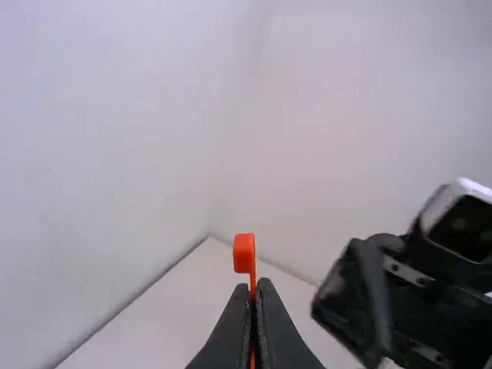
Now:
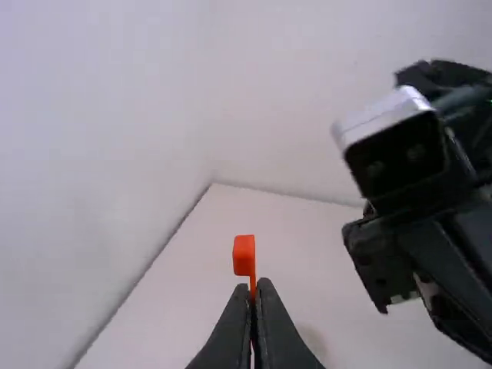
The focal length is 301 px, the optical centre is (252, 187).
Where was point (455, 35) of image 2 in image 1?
[465, 164]
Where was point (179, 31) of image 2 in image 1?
[213, 100]
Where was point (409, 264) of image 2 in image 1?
moved
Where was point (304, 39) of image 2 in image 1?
[325, 130]
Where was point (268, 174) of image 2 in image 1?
[263, 243]
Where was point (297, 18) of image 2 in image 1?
[323, 110]
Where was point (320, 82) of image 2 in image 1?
[332, 172]
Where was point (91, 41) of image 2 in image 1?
[128, 103]
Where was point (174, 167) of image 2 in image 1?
[173, 219]
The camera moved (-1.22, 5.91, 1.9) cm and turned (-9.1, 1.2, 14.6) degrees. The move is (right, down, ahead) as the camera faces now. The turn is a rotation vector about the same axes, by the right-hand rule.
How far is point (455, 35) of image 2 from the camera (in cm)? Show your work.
Same point in image 1: (465, 164)
Lens distortion: small
Without the rotation = (465, 164) rotated by (9.1, -1.2, -14.6) degrees = (445, 62)
Shift in y = 62 - 35 = 27 px
Pixels from centre = 62 - 187 = -125 px
Depth = (focal length * move down - pixels from centre * move ahead) / shift = (301 * 5.91 - (-125) * 1.9) / 27 = (1778.91 - (-237.5)) / 27 = 2016.41 / 27 = 74.7 cm
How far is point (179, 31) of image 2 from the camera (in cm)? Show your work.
Same point in image 1: (213, 100)
Lens distortion: small
Without the rotation = (213, 100) rotated by (9.1, -1.2, -14.6) degrees = (176, 60)
Shift in y = 60 - 31 = 29 px
Pixels from centre = 60 - 187 = -127 px
Depth = (focal length * move down - pixels from centre * move ahead) / shift = (301 * 5.91 - (-127) * 1.9) / 29 = (1778.91 - (-241.3)) / 29 = 2020.21 / 29 = 69.7 cm
